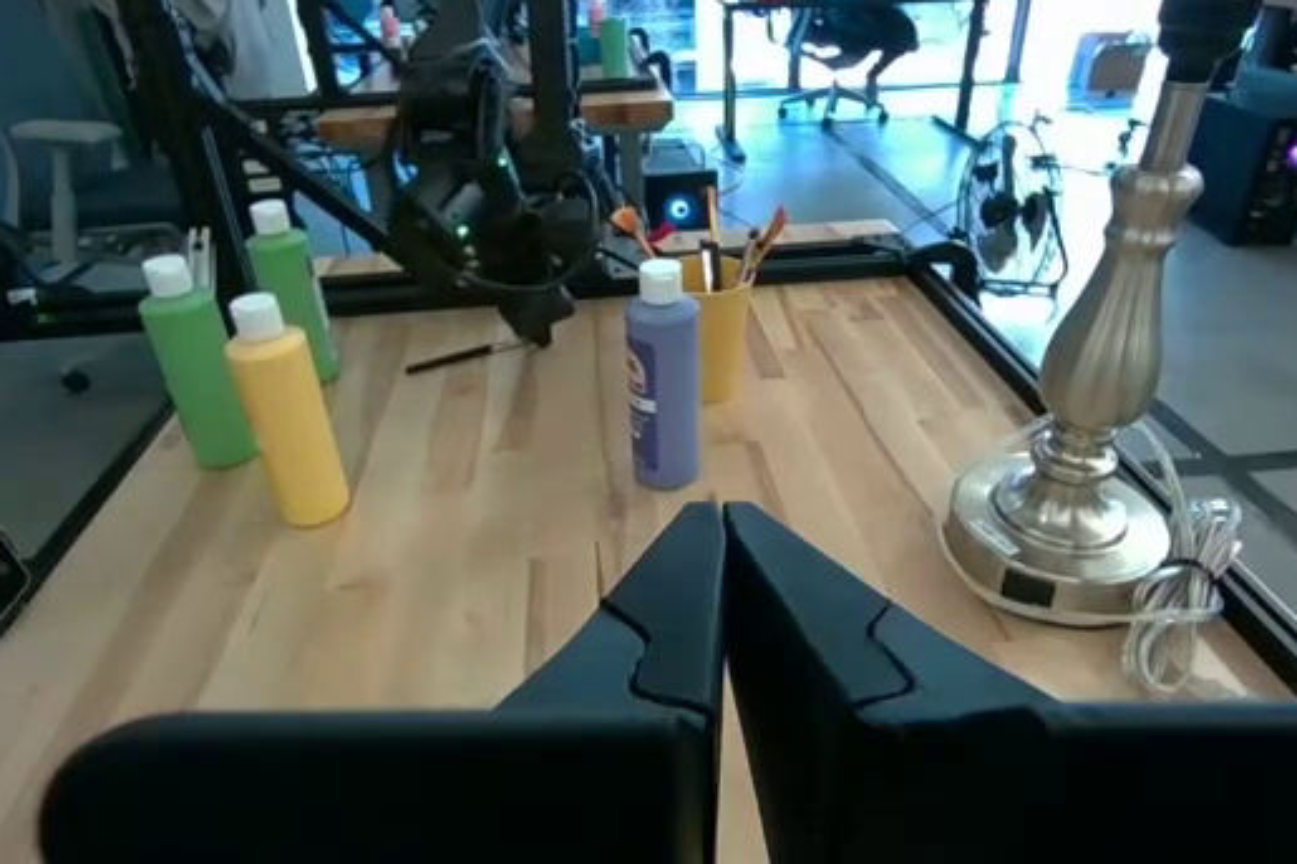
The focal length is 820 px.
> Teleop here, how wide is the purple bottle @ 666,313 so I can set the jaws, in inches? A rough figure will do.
Approx. 2 in.
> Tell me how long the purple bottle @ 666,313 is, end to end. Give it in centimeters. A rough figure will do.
Approx. 16 cm.
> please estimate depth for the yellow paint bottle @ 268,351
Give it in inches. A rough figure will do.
Approx. 20 in.
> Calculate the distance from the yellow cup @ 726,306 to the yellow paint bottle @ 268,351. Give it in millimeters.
Approx. 327 mm.
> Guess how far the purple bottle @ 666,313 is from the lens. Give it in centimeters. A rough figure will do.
Approx. 53 cm.
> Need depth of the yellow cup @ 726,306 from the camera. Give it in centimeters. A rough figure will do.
Approx. 64 cm.
